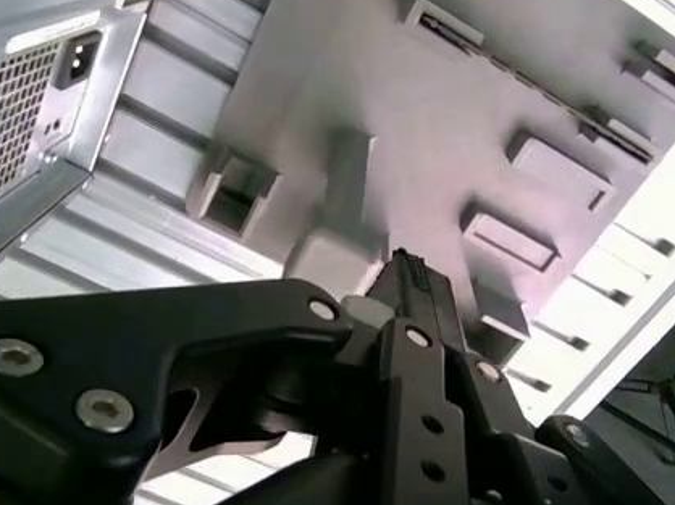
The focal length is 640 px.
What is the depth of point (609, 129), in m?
0.314
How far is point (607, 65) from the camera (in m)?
0.319
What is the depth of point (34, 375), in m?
0.076
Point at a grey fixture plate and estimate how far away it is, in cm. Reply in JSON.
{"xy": [336, 63], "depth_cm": 32.3}
